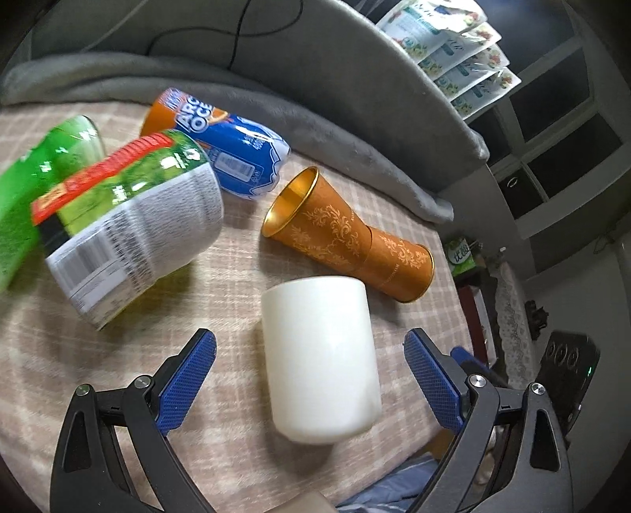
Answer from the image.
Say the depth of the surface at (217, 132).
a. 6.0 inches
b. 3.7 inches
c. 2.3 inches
a. 6.0 inches
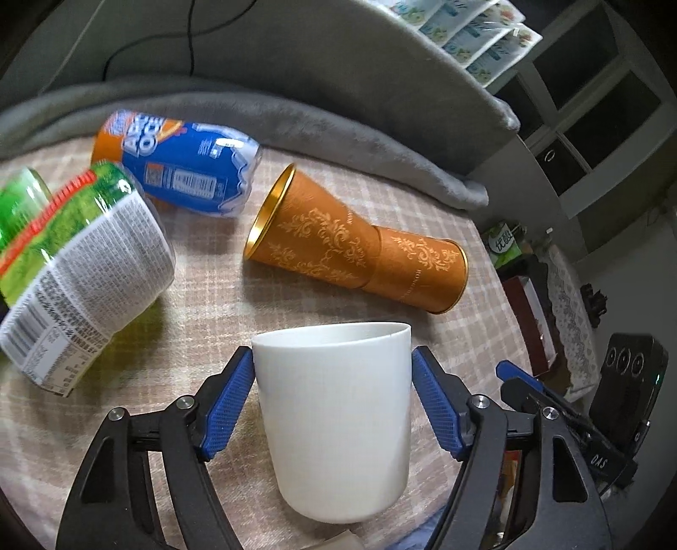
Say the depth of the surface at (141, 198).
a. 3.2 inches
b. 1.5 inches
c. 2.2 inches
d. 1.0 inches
a. 3.2 inches
